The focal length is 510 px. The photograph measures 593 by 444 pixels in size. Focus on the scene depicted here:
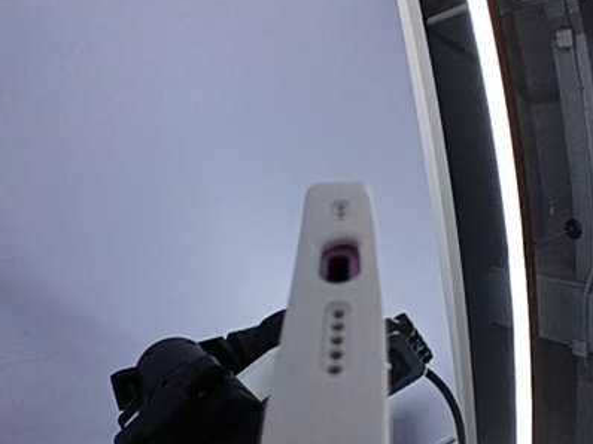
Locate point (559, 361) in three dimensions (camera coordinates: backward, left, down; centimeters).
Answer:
(-252.6, -147.9, 77.8)

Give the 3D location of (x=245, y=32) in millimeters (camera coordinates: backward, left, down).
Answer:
(-766, 83, -300)

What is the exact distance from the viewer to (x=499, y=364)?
9.290 feet

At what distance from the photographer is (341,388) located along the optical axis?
71 millimetres

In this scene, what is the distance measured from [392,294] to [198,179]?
1.345 feet

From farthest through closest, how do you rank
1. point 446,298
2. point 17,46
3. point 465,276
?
point 465,276, point 446,298, point 17,46

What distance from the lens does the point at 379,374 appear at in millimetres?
72

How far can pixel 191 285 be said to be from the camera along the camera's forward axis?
0.765 metres

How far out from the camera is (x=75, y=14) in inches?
25.97

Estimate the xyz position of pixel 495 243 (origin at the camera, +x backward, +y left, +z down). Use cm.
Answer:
(-272.9, -112.5, 11.6)

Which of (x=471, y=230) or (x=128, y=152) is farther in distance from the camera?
(x=471, y=230)

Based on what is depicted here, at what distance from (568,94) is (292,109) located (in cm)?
194.9

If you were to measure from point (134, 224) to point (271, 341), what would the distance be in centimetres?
47.1

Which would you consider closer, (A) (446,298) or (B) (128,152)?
(B) (128,152)

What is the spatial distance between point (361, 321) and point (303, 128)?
758 millimetres

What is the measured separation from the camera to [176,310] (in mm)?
759

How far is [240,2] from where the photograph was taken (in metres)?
0.759

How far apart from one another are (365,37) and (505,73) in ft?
4.613

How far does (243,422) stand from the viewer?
21.2cm

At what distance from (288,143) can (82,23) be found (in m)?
0.374

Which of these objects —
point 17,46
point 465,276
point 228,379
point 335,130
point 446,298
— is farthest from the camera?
point 465,276

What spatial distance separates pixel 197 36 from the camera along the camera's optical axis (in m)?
0.737
